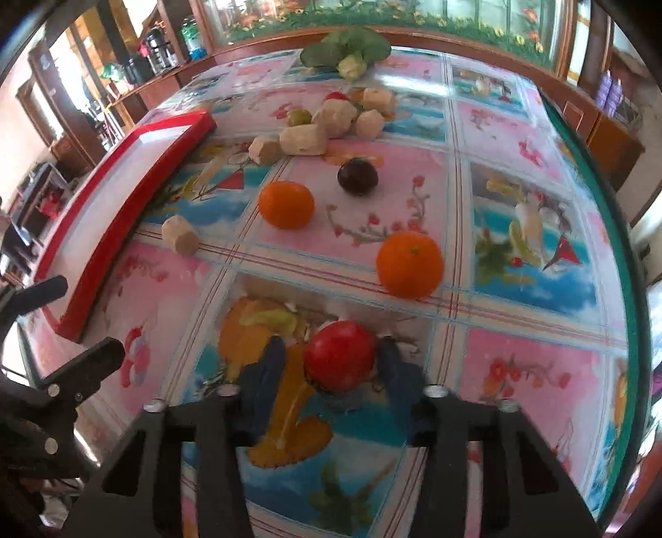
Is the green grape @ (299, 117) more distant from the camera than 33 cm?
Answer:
no
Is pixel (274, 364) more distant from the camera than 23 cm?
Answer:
no
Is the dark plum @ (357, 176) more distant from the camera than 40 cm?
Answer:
no
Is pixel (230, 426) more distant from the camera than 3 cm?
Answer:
yes
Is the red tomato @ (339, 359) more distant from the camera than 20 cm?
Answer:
no
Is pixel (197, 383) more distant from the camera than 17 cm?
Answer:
no
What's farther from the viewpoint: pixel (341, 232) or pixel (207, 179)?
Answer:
pixel (207, 179)
